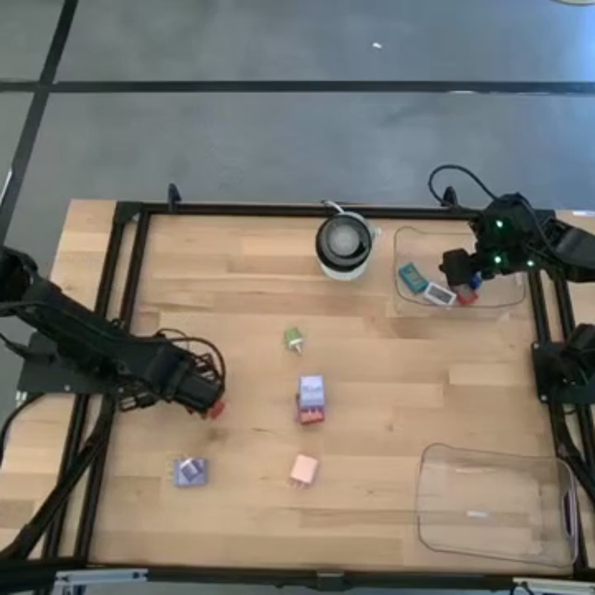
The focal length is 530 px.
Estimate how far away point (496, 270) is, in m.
0.90
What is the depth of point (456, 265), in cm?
88.7
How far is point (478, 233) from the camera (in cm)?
89.4
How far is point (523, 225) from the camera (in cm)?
81.6
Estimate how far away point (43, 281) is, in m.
0.69
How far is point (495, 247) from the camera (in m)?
0.90
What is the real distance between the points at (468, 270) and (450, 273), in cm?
3.3
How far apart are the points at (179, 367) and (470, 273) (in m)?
0.51
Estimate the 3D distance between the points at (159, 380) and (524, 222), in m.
0.60
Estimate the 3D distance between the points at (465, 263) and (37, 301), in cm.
65.2
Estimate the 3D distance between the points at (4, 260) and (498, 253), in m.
0.74
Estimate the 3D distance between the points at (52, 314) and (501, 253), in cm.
68.9
